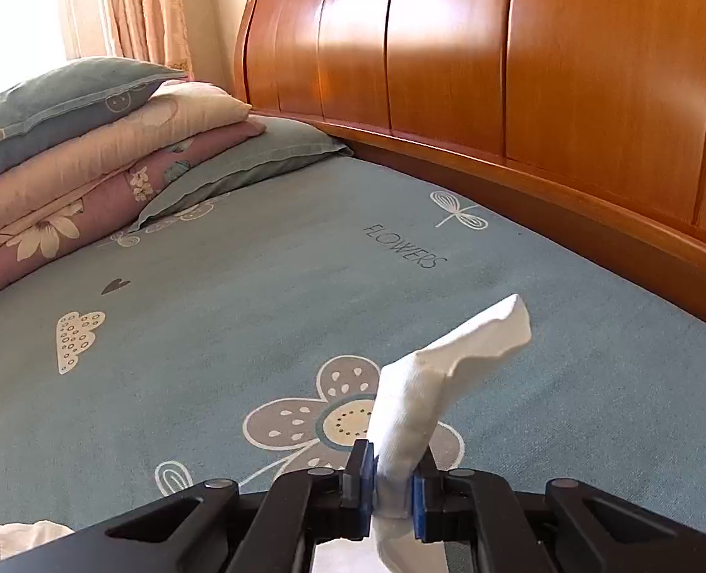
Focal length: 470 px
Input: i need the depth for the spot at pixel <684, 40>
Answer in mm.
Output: 297 millimetres
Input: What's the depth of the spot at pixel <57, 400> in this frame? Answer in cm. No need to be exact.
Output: 38 centimetres
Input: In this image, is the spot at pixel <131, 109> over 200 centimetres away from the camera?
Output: no
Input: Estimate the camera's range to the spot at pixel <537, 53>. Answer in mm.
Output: 450 millimetres
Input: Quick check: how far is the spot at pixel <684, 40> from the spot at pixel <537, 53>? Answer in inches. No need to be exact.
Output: 7 inches
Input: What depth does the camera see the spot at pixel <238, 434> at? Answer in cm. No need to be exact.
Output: 32 centimetres
